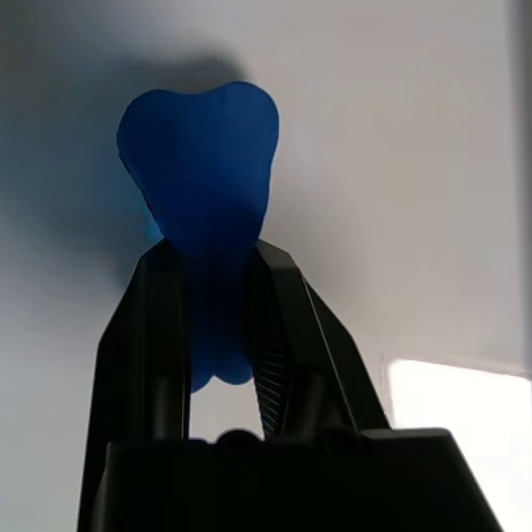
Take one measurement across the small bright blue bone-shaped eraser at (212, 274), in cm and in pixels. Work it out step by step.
Actual span ≈ 7.5 cm
Edge pixels: (194, 94), (224, 381)
Span in the image = √((224 - 194)² + (381 - 94)²) = 289 px
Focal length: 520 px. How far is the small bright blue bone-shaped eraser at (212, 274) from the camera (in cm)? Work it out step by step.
Distance = focal length × actual span / span in the image = 520 × 7.5 / 289 = 13.5 cm
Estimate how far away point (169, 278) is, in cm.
10.9
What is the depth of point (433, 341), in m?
0.186
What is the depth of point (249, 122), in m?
0.127
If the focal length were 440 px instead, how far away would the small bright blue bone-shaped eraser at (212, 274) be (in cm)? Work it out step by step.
Distance = focal length × actual span / span in the image = 440 × 7.5 / 289 = 11.4 cm
